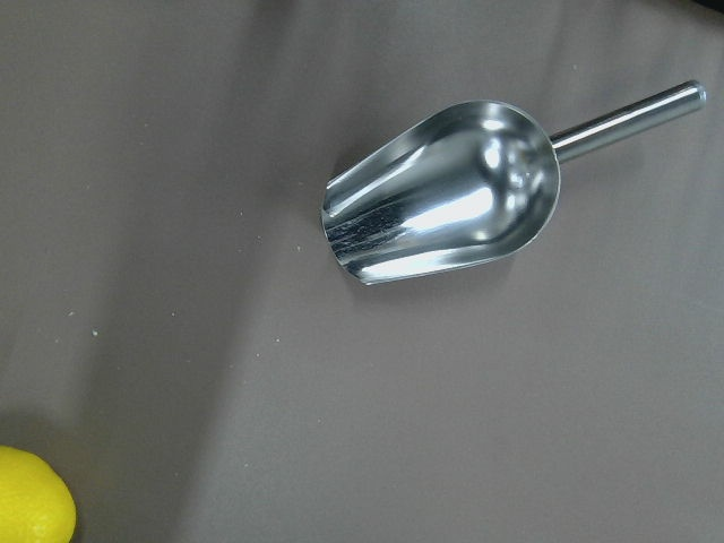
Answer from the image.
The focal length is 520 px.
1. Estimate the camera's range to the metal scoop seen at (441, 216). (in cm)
33.3
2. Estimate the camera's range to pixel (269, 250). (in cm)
34.5
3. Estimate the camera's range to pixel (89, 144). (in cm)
33.6
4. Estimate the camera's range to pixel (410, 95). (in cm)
34.8
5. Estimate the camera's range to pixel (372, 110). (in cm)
34.7
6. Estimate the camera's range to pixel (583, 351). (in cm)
35.9
